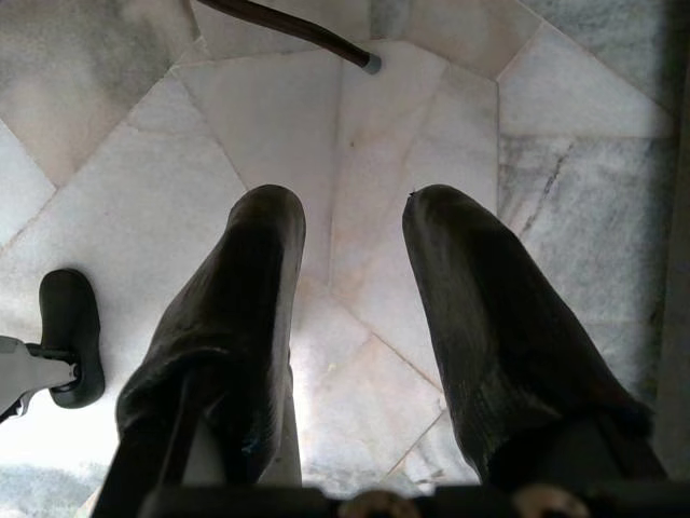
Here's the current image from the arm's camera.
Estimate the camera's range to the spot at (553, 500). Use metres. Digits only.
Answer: 0.062
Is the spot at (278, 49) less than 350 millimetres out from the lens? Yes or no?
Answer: No.
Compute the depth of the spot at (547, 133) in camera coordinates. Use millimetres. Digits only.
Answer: 677
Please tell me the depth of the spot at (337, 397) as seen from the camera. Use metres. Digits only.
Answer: 0.666
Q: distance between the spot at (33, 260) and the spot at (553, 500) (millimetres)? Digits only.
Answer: 738
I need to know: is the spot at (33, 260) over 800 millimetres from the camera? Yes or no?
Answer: No.
